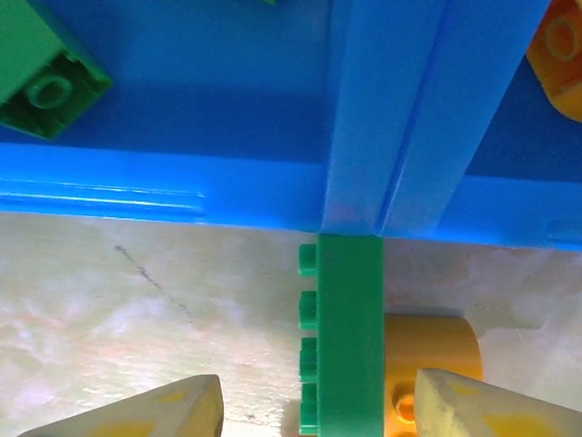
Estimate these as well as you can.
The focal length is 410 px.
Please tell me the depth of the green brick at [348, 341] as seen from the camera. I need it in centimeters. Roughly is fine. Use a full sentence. The green brick at [348, 341] lies at roughly 11cm from the camera.
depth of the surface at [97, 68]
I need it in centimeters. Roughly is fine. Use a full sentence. The surface at [97, 68] appears at a camera distance of 14cm.
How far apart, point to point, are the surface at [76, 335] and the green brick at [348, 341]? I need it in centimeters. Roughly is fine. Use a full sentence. The direct distance between the surface at [76, 335] and the green brick at [348, 341] works out to 10cm.
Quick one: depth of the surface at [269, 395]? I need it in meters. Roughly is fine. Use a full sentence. The distance between the lens and the surface at [269, 395] is 0.15m.
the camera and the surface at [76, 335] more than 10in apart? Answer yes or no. No
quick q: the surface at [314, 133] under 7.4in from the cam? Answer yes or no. Yes
